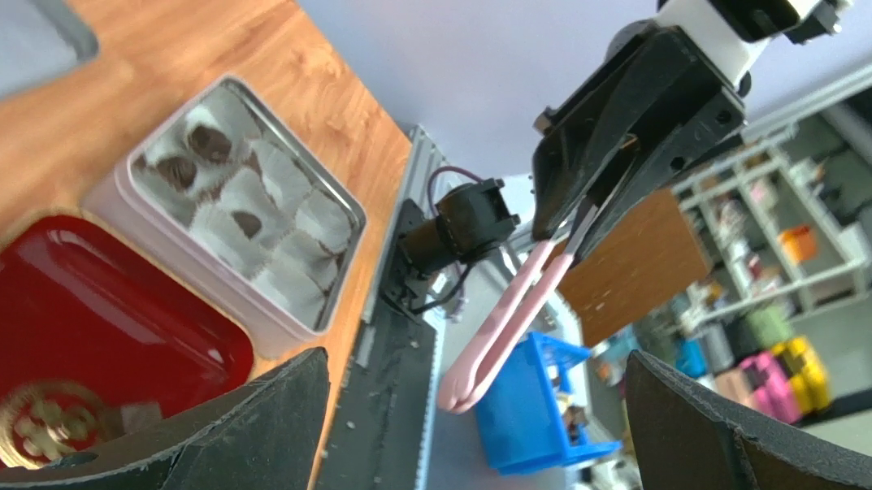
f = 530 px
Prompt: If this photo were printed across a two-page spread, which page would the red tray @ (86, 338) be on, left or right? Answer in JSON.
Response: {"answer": "left"}

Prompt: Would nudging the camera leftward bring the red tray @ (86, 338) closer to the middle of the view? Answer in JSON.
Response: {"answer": "yes"}

